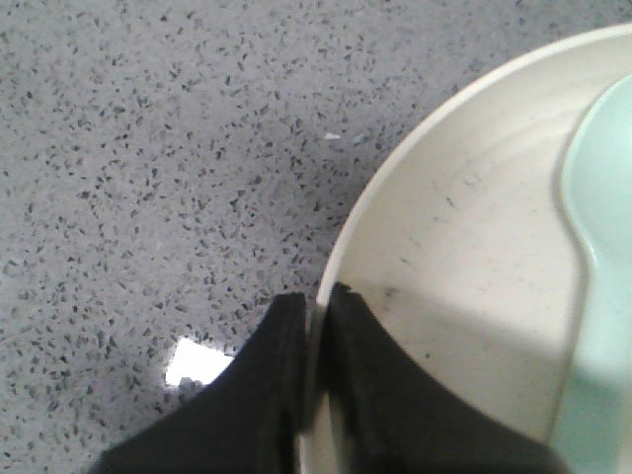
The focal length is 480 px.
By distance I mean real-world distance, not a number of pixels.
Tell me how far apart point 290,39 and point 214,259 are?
7.6 cm

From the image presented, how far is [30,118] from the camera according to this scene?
0.162m

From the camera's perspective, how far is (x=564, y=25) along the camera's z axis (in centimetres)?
15.4

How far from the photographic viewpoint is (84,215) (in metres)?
0.154

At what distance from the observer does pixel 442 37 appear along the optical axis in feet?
0.513

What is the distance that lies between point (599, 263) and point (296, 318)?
3.62 inches

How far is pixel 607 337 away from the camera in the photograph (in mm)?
136

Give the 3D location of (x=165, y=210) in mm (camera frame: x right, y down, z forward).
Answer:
(-48, -1, 153)

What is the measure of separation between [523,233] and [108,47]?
0.481ft

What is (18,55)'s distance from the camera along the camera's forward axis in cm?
16.7

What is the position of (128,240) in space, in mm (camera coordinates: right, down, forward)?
(-59, 8, 152)

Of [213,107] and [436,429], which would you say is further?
[213,107]

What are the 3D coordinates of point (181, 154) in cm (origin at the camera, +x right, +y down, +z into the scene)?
(-4.4, -1.9, 15.6)

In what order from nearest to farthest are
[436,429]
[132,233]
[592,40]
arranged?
[436,429] < [592,40] < [132,233]

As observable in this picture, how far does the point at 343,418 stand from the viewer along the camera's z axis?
3.55 inches

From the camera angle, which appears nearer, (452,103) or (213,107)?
(452,103)

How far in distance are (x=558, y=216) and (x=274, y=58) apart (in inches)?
3.97

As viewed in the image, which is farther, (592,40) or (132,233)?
(132,233)

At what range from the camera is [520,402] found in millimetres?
139

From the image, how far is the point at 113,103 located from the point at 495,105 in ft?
0.392

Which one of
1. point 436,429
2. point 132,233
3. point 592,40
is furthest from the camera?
point 132,233

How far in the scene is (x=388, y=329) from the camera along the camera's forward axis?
0.142 m

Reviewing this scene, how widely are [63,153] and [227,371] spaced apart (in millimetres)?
112
